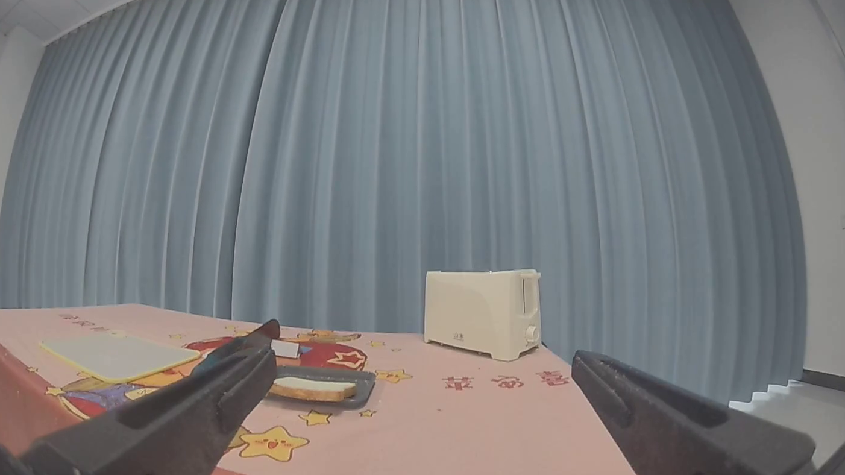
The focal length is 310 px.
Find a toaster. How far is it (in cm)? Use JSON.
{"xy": [482, 314], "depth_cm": 54.3}
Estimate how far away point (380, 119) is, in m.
1.330
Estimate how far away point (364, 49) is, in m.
1.420
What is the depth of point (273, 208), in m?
1.282
